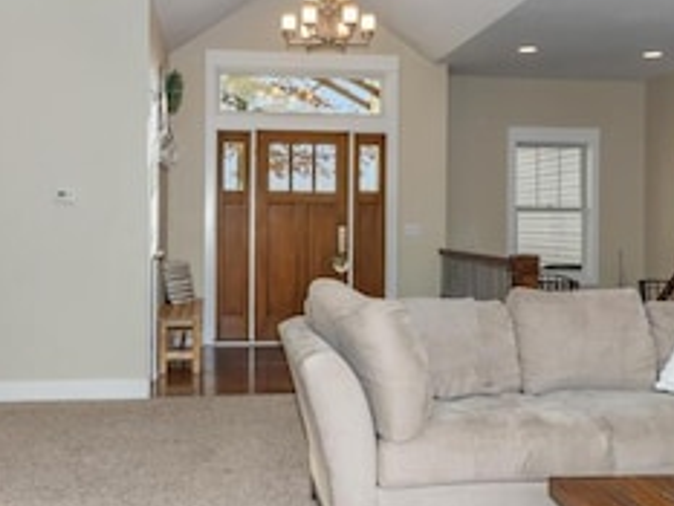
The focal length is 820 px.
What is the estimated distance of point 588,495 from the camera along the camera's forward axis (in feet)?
7.91

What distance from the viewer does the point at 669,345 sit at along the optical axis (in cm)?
366

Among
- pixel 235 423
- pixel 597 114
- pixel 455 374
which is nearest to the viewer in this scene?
pixel 455 374

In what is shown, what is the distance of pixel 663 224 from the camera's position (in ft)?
29.8

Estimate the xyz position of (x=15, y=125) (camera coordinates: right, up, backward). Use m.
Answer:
(-2.07, 0.82, -5.18)

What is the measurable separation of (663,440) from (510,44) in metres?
5.02

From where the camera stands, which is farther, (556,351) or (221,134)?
(221,134)

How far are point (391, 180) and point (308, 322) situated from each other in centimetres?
457

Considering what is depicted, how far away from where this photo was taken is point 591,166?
30.5 ft

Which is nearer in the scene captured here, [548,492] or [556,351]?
[548,492]

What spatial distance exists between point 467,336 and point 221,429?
179 cm

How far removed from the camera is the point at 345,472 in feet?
9.06

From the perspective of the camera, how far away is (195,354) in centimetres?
610

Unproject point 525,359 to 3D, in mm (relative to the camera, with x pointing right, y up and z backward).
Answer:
(792, -448, -3518)

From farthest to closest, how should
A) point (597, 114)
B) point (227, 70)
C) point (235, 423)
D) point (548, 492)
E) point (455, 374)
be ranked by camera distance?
point (597, 114) → point (227, 70) → point (235, 423) → point (455, 374) → point (548, 492)

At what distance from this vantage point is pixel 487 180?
9.09 meters

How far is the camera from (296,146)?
7869 mm

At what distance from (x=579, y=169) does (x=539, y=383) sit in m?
6.32

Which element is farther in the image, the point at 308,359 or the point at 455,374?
the point at 455,374

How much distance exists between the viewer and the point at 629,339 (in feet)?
11.7

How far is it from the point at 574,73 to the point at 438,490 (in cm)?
696

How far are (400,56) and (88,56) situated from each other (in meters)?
3.58

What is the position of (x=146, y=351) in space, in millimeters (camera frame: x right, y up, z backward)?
(-1272, -646, -5432)
